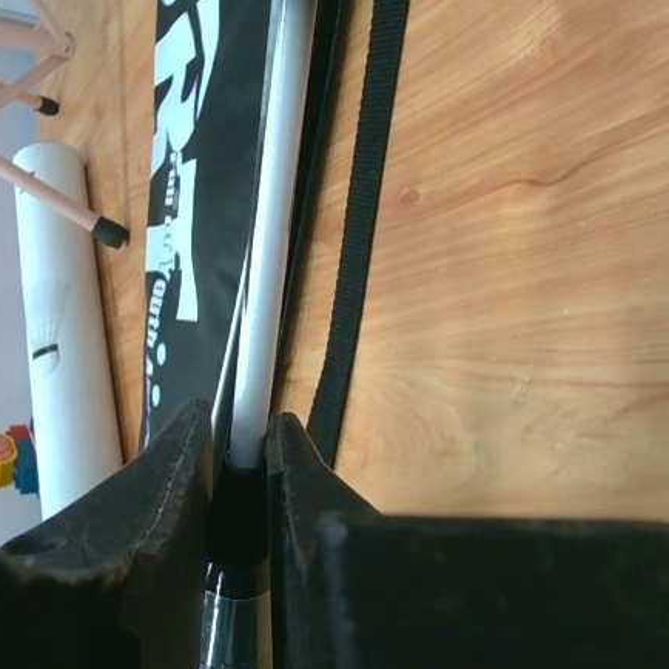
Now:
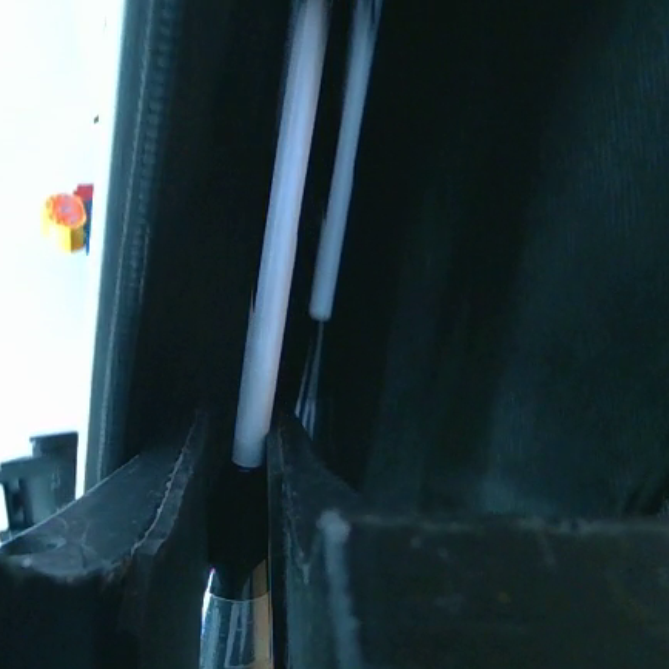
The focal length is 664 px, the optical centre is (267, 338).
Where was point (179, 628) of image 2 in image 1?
on the gripper
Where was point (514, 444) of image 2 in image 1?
hidden
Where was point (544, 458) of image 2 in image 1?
hidden
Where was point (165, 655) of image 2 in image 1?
on the gripper
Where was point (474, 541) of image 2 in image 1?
on the gripper
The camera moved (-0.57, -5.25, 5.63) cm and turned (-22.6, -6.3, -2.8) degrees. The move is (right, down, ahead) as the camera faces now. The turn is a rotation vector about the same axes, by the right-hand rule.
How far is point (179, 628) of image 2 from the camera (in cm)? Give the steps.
Match in image 1: it moves with the camera, so can't triangulate
Depth ≈ 9.0 cm
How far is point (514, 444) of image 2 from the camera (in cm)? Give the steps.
Match in image 1: hidden, so can't triangulate
Depth ≈ 17.7 cm
